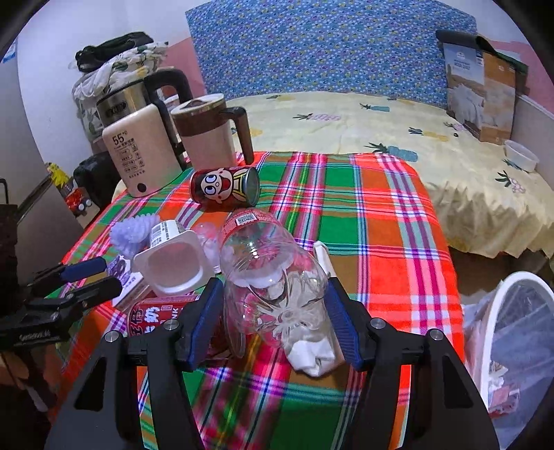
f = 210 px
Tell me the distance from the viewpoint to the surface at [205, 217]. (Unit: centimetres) 27.4cm
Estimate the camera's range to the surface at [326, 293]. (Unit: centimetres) 11.2cm
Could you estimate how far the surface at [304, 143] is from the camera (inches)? 23.3in
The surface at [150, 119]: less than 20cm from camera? no
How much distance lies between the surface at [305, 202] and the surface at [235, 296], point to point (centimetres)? 17.4cm
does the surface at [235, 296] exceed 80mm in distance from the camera yes
